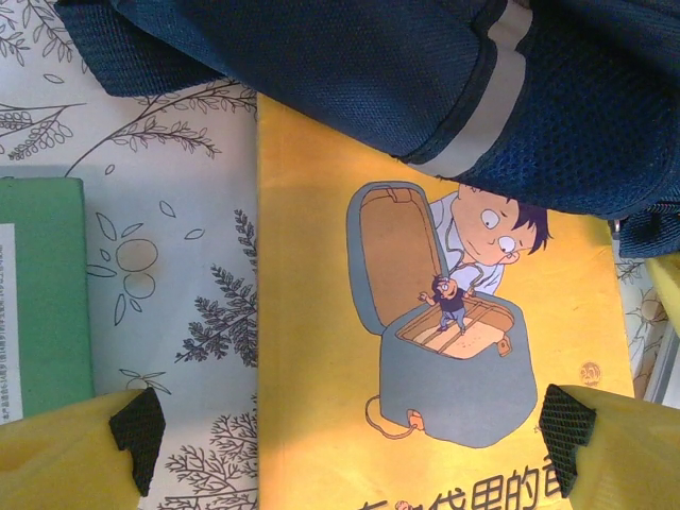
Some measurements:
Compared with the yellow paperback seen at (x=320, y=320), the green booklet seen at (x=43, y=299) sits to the left in the photo.
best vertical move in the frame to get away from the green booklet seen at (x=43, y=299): down
